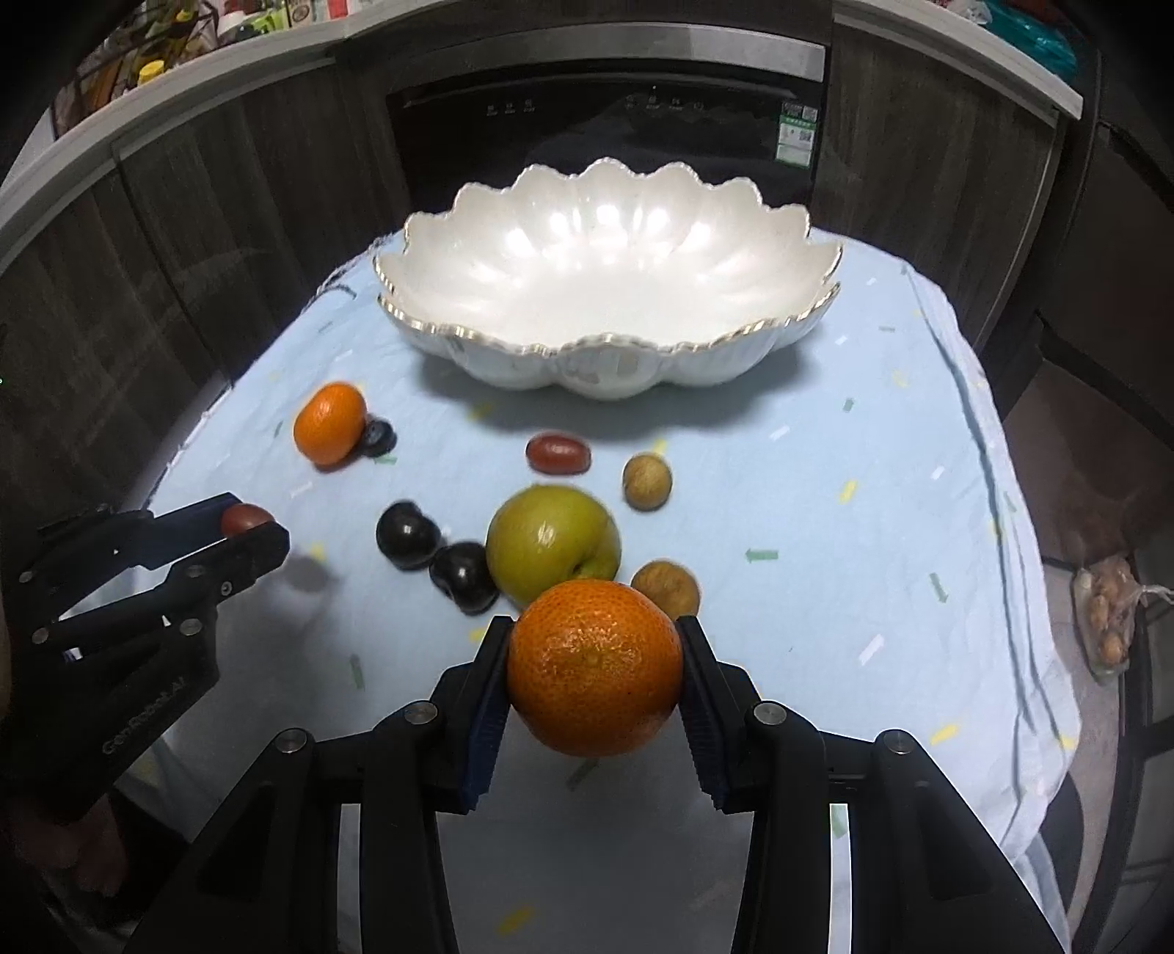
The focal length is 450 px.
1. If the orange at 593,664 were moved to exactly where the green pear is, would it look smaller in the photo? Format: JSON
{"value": "yes"}
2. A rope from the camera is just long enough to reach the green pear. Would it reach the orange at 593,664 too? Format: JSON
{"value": "yes"}
